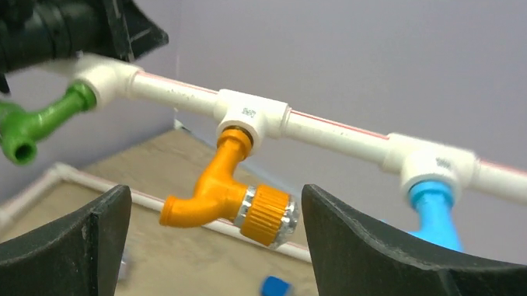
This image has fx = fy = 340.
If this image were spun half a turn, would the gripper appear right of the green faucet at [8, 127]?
no
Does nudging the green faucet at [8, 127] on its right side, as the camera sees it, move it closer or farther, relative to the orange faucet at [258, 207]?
farther
